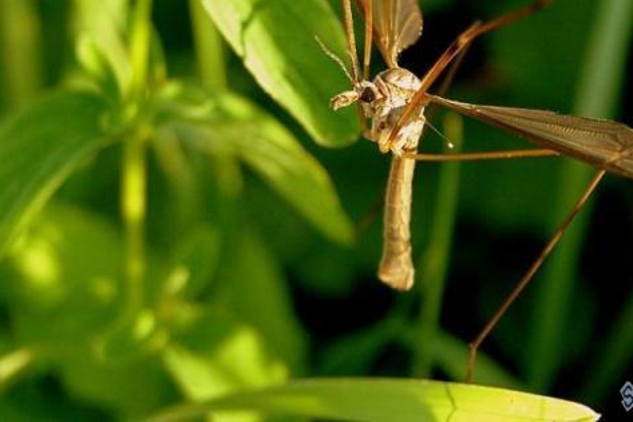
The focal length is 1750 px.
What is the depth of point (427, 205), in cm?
17.3
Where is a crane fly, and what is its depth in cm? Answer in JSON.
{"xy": [411, 103], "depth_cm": 12.4}
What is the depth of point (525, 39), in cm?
18.0
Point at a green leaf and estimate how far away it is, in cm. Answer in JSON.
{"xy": [262, 10], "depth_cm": 12.7}
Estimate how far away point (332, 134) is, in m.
0.13
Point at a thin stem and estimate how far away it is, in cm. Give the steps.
Location: (436, 253)
Opposite edges: (420, 377), (455, 114)
Span in pixels = sqrt((455 - 420)**2 + (377 - 114)**2) = 265 px
Actual span ~ 2.3 cm
Distance = focal length * actual span / span in pixels = 1750 * 2.3 / 265 = 15.2 cm
